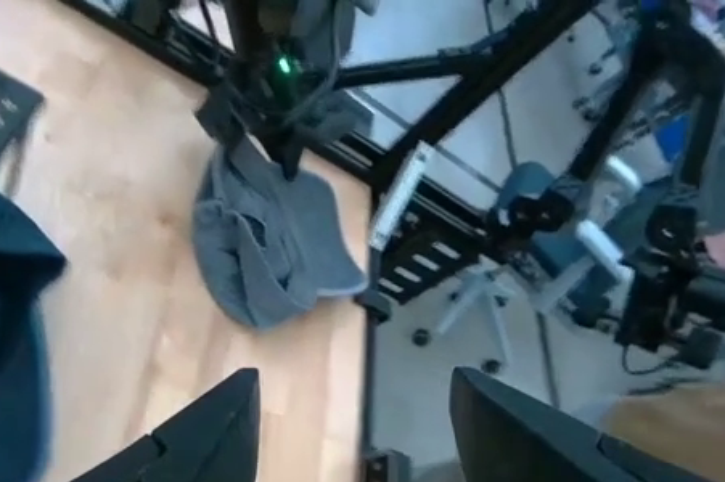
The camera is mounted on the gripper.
If you push the grey hat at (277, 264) sideways from its left side, as seen from the camera, does it move toward the gripper or away from the gripper? Answer: Toward the gripper
During a left-to-right gripper sweep in the camera's view, is the grey hat reached after or before the gripper's present spot? Answer: Before
